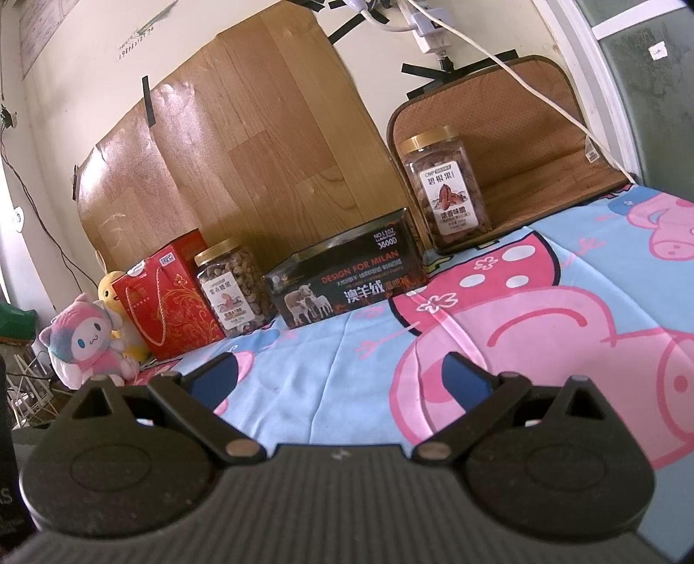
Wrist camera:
Input: How far away does the surface at [358, 155] sit from the point where this was shot?
Output: 526 mm.
Input: How far are the surface at [334, 354] and the surface at [249, 274] from each other?
Output: 261 mm.
Input: From the camera's point of view, is the surface at [357, 15] or the surface at [334, 354] farther away?
Output: The surface at [357, 15].
Input: what is distance of the surface at [427, 427] to the camera
Output: 174 mm.
Input: In this photo, does the surface at [199, 193] lie less than 400 mm from the point the shot was taken from? Write 1 for yes and 0 for no.
Output: 0
Input: I'm checking: the surface at [269, 38] further than 200 mm from the camera? Write 1 for yes and 0 for no.
Output: 1
